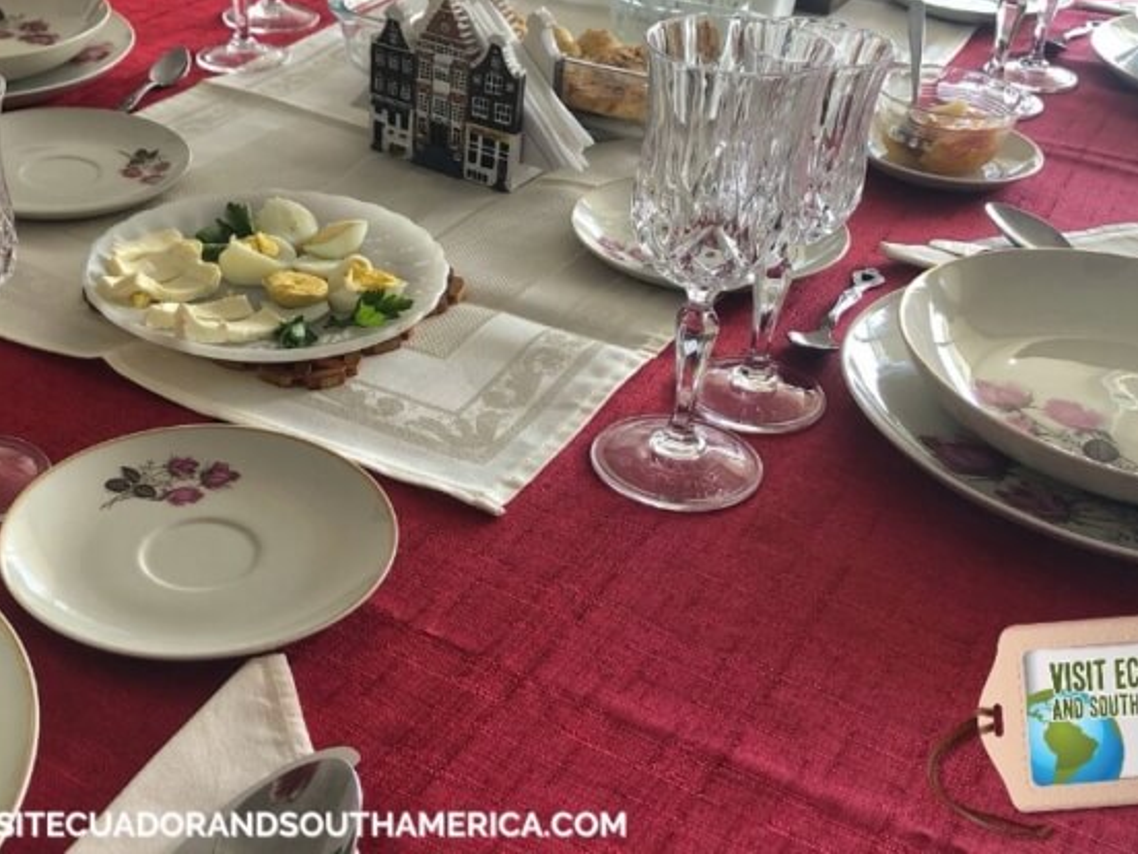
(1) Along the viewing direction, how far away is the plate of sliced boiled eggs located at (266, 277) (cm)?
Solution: about 105.3 cm
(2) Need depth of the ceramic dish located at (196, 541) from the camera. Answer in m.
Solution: about 0.879 m
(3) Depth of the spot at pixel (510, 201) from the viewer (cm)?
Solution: about 122.7 cm
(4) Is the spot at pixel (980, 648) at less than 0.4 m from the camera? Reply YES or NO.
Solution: NO
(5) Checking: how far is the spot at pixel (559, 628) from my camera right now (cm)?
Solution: about 86.1 cm
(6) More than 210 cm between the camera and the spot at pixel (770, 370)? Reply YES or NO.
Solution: NO
